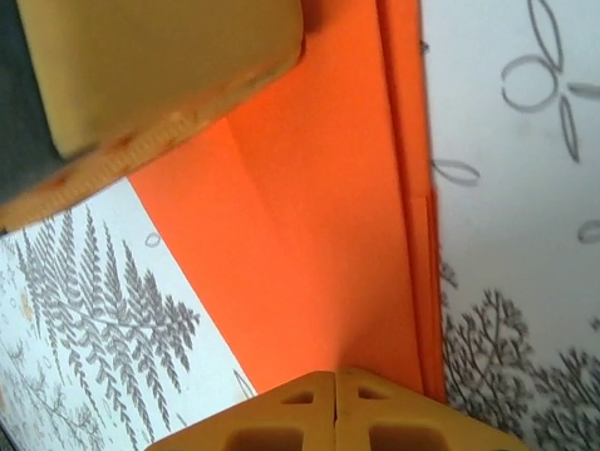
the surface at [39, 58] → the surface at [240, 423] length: 54 millimeters
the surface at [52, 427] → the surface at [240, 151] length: 250 millimeters
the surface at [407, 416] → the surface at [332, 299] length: 25 millimeters
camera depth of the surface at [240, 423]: 73 millimeters
